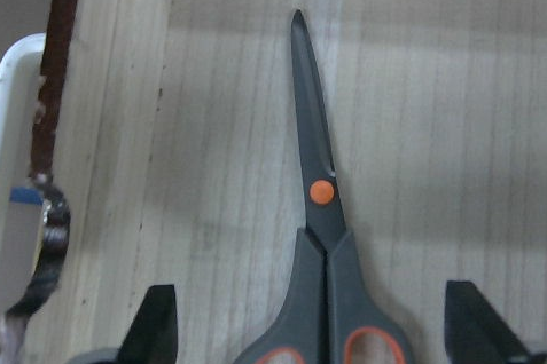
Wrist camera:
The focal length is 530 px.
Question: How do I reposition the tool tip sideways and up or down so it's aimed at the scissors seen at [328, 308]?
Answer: Right: 0.6 inches; down: 1.5 inches

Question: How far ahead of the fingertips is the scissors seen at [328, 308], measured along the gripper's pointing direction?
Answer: Approximately 2.9 inches

